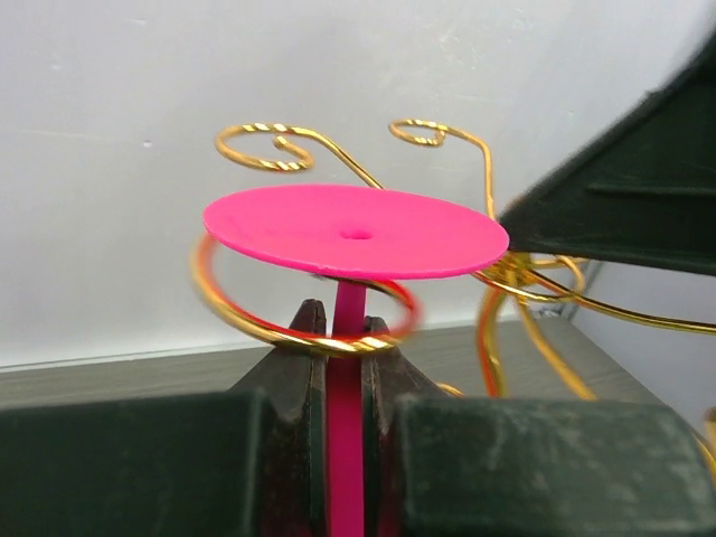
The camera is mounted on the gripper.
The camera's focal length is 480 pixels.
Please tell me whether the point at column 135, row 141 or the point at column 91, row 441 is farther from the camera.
the point at column 135, row 141
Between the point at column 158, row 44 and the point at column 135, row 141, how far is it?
9 cm
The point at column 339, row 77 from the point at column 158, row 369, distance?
36 cm
